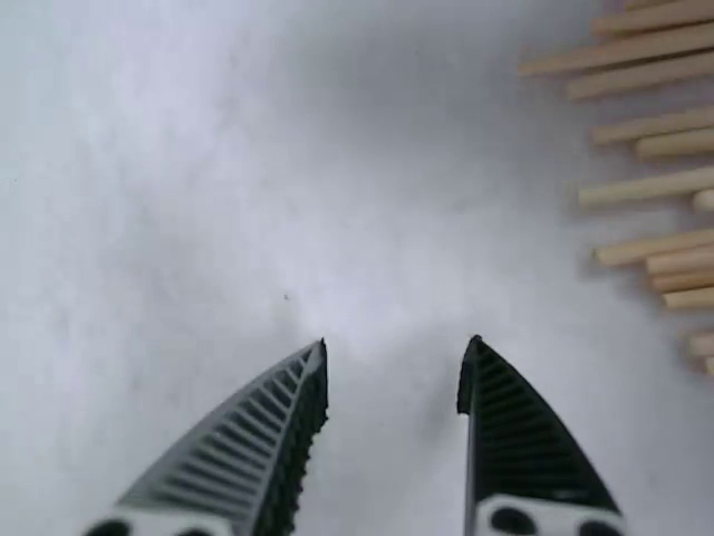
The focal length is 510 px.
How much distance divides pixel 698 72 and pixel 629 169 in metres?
0.026

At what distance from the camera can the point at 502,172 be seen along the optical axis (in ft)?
0.426

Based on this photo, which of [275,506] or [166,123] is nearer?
[275,506]

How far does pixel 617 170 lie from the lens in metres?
0.122

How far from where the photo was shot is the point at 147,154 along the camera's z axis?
0.160 m

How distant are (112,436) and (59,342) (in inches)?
1.39

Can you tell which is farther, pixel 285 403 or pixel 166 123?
pixel 166 123

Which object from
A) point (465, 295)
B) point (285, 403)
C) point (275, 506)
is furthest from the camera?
point (465, 295)

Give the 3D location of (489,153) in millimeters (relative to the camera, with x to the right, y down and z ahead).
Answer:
(37, -28, 131)

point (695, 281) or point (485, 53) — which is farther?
point (485, 53)

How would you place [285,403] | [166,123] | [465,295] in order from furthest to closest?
[166,123] > [465,295] > [285,403]

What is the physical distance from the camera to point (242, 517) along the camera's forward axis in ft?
0.261

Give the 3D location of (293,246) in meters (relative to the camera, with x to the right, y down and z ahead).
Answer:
(-0.015, -0.004, 0.144)

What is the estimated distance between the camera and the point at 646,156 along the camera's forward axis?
0.119 m

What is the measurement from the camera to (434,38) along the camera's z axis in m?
0.137

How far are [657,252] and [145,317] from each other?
138 millimetres

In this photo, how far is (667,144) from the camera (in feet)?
0.378

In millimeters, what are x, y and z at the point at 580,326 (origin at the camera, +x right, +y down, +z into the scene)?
(57, 16, 122)

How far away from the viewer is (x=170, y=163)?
15.8 centimetres

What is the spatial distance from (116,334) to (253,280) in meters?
0.049

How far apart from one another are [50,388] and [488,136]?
154 millimetres

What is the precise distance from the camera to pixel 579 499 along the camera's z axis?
7.9 centimetres

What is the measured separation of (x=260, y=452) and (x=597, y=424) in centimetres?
8.0
